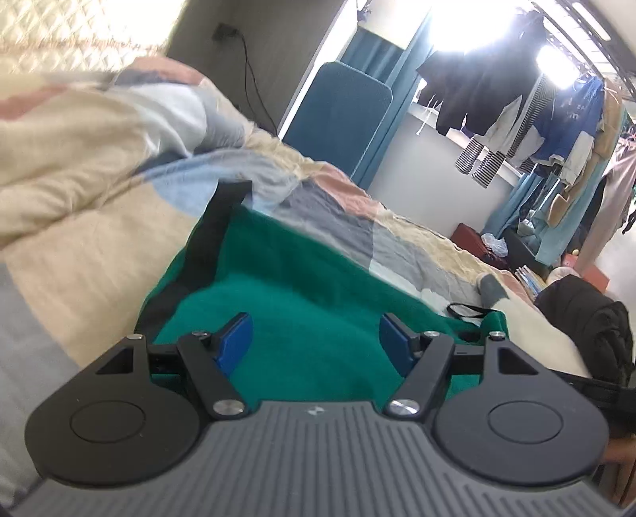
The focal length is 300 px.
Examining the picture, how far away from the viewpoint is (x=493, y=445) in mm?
43

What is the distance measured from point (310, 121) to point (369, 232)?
892 millimetres

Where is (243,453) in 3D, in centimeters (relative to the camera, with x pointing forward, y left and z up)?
(4.6, 1.4, -3.8)

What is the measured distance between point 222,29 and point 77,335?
4.680ft

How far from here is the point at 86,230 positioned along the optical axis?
26.2 centimetres

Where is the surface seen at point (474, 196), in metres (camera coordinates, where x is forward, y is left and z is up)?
(2.252, -1.321, 0.457)

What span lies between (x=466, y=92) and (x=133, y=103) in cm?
134.5

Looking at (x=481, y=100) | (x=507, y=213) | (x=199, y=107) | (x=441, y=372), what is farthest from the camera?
(x=507, y=213)

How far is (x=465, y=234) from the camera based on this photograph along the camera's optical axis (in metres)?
2.242

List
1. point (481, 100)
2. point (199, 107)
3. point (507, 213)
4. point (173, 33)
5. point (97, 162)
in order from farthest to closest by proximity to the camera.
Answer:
point (507, 213), point (481, 100), point (173, 33), point (199, 107), point (97, 162)

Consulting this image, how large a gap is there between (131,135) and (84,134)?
72mm

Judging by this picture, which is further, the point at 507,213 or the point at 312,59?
the point at 507,213

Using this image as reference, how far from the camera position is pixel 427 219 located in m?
2.411

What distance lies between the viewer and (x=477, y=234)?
7.211ft

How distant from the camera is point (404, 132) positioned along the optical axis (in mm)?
2097

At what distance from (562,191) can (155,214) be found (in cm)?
189.1

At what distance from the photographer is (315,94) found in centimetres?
124.0

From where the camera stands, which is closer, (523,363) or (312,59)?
(523,363)

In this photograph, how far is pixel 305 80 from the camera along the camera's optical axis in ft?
4.012

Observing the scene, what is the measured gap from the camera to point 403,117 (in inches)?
77.92

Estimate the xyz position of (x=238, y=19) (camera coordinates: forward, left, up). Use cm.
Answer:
(106.4, 37.6, 109.3)

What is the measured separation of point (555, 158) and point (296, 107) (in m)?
1.318

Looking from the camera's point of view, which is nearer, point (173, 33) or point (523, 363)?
point (523, 363)
